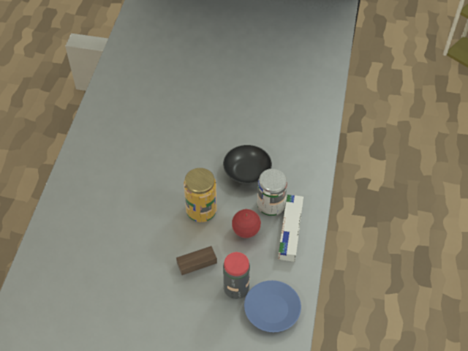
- Could you figure out which of the bowl @ (246, 164) and the jar @ (236, 275) is farther away?
[a] the jar
[b] the bowl
- b
- Give the 3D distance separating the bowl @ (246, 164) and the jar @ (236, 275).
[a] 0.8 m
[b] 0.5 m
- b
- please estimate depth for pixel (222, 129)
[a] 1.1 m
[b] 2.3 m
- b
- What's the depth of pixel (129, 250) in this frame?
[a] 2.0 m
[b] 1.2 m
- a
- Now find how far pixel (129, 250) is from the plate @ (273, 306).
[a] 1.9 m
[b] 0.9 m
[c] 0.4 m
- c
